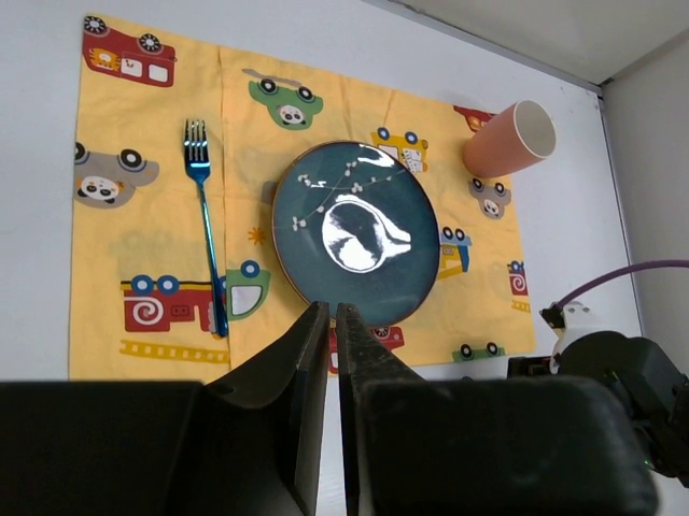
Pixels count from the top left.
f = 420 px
### I want the one farther from the camera, the blue fork at (197, 160) or the cup at (518, 139).
the cup

### From the camera, how far is the plate at (357, 239)?
about 48.3 centimetres

### I'm curious how wide the cup at (518, 139) is.
about 7.7 centimetres

